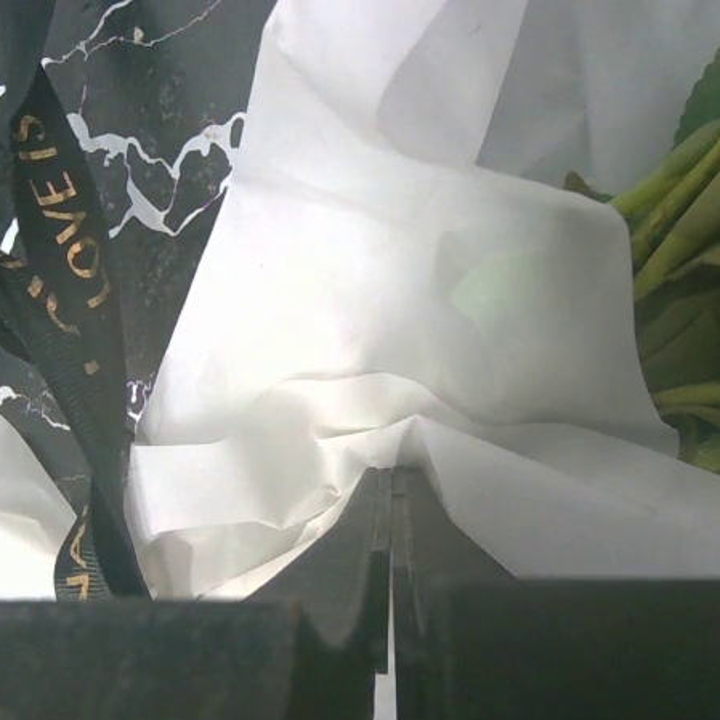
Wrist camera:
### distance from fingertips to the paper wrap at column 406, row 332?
3.8 centimetres

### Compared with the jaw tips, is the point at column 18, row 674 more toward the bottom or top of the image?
bottom

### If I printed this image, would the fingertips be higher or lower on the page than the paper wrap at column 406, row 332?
lower

